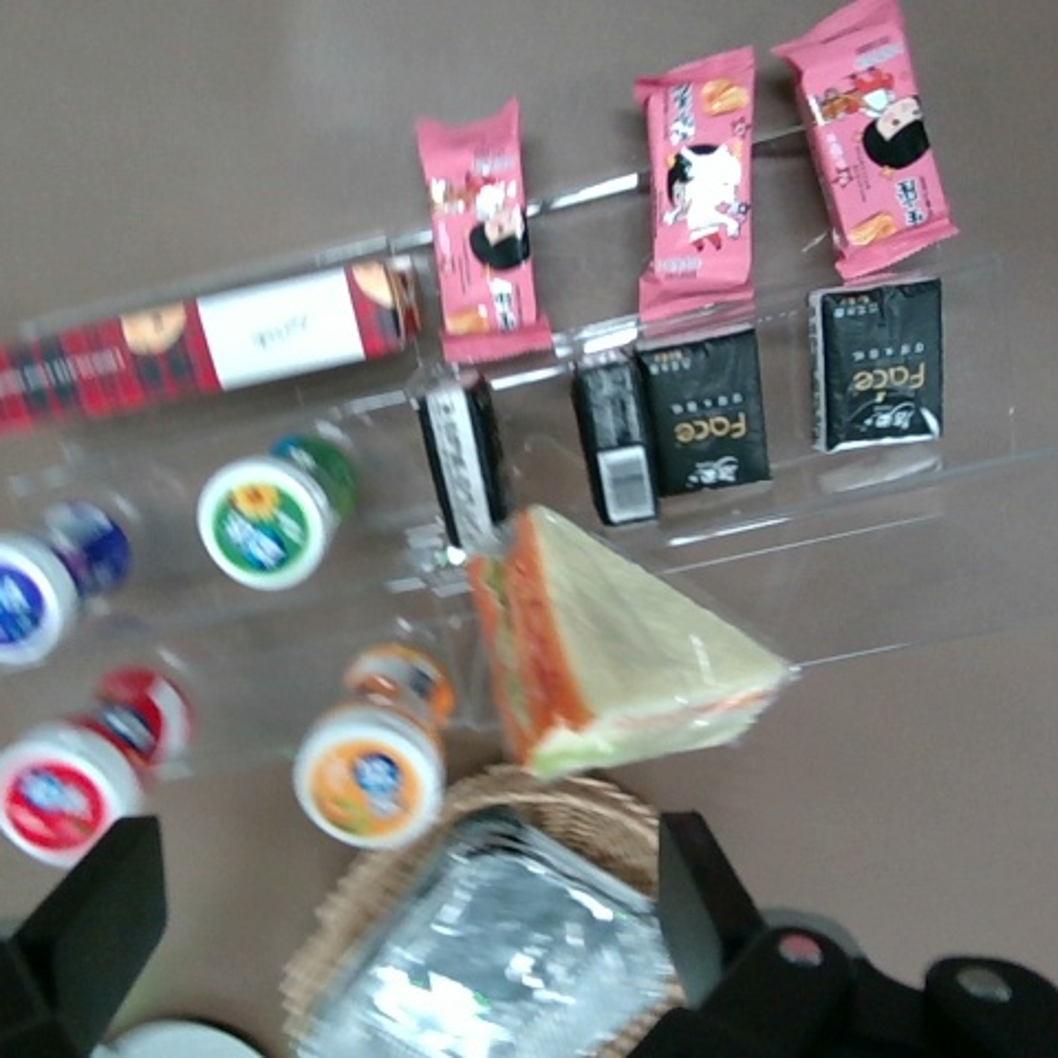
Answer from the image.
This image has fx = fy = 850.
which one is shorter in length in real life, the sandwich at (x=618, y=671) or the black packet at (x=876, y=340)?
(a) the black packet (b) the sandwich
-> (a) the black packet
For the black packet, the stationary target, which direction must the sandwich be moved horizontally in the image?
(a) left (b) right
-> (b) right
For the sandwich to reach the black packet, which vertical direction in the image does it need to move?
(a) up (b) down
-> (a) up
